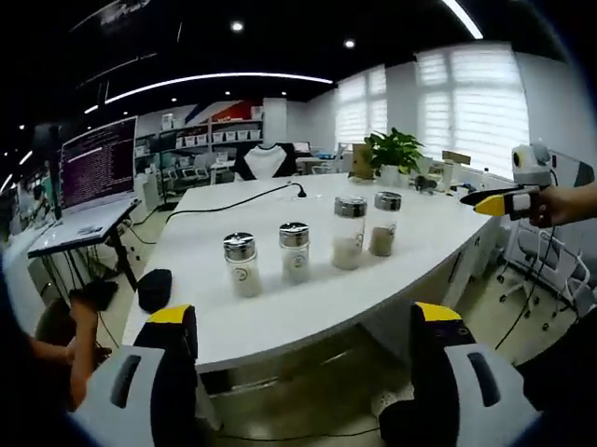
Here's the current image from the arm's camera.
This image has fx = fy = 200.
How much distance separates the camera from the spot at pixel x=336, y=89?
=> 12.7 feet.
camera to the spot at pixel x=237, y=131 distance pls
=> 14.9 feet.
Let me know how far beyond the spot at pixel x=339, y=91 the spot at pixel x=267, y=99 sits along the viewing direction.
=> 2.6 feet.
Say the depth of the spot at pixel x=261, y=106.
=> 15.3 feet.
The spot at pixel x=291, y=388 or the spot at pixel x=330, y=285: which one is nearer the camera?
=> The spot at pixel x=330, y=285.
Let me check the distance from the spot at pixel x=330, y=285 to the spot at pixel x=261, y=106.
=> 18.4 feet.
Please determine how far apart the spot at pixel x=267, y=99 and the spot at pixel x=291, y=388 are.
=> 19.2 feet.
